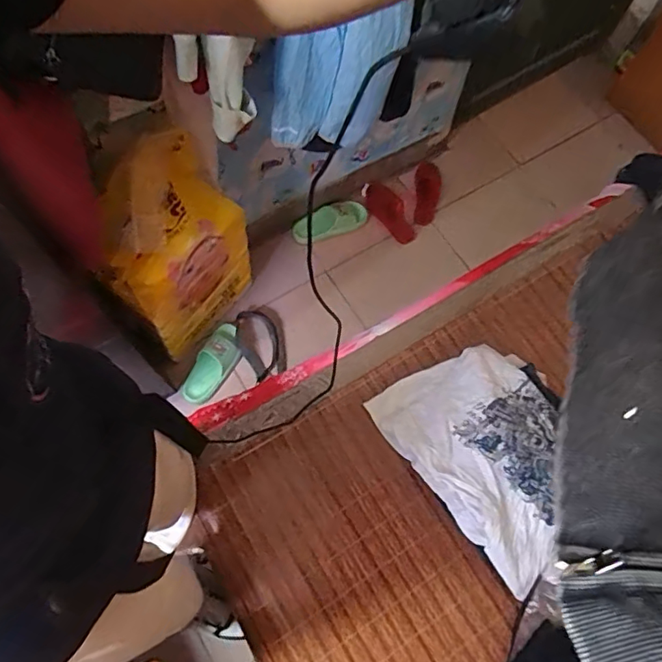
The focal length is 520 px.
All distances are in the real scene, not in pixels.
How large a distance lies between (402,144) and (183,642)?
4.653 feet

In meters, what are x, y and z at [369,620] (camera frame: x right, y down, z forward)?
(0.067, 0.504, 0.910)

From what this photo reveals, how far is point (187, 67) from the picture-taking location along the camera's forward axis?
30.24 inches

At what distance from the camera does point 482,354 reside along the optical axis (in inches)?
41.78

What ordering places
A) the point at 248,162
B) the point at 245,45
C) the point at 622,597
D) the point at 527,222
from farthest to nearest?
the point at 527,222
the point at 248,162
the point at 245,45
the point at 622,597

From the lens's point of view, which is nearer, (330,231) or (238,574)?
(238,574)

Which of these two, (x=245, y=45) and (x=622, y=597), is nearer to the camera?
(x=622, y=597)

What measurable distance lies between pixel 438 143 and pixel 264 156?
0.661 metres

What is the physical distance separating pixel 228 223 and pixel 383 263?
1.877 ft

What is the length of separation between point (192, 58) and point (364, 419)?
2.263 feet

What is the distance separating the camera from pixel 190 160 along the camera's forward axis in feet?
3.466

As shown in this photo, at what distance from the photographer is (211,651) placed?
1.186 meters

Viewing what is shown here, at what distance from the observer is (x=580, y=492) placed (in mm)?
269

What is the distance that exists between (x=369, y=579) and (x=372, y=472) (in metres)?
0.185

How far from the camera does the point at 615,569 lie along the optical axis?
237 mm

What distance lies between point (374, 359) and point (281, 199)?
0.610 m

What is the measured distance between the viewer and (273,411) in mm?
1029

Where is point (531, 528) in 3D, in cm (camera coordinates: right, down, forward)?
(35.5, 35.0, 92.7)

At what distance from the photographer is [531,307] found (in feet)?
3.711

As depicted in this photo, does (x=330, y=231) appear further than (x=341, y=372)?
Yes

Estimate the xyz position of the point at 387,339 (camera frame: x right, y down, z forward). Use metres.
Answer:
(0.122, 0.017, 1.119)

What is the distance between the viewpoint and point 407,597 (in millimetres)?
929

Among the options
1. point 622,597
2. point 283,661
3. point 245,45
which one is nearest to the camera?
point 622,597
